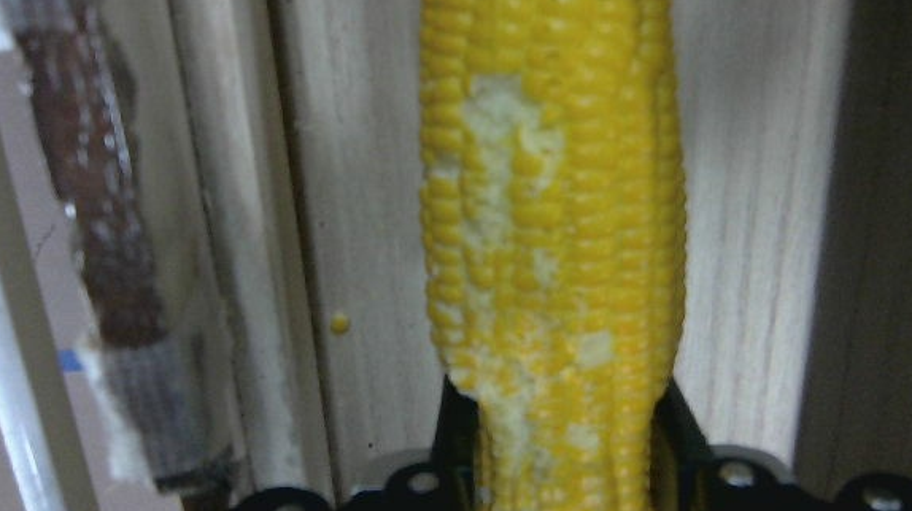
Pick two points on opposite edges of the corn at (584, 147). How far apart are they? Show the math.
Physical span: about 4.2 cm
Endpoints: (421, 147), (680, 147)
Span in pixels = 680 - 421 = 259 px
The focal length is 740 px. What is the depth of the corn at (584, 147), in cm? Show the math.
Depth = focal length * physical span / span in pixels = 740 * 4.2 / 259 = 12.0 cm
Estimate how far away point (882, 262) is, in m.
0.199
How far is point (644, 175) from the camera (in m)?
0.116
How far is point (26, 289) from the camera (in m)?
0.137
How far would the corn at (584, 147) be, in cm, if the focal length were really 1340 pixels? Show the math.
Depth = focal length * physical span / span in pixels = 1340 * 4.2 / 259 = 21.7 cm
